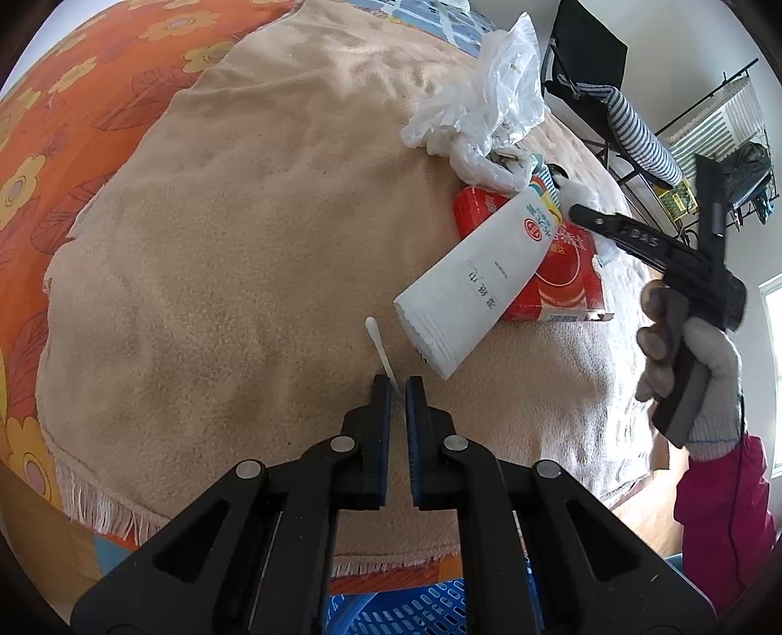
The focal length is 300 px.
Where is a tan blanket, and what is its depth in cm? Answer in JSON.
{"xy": [218, 281], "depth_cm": 10.7}
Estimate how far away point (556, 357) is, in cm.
17.9
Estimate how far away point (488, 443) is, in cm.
14.1
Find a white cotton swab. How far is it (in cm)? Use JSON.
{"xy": [370, 323], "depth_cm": 13.1}
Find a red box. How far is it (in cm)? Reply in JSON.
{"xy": [566, 287], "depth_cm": 17.6}
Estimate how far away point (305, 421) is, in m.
0.109
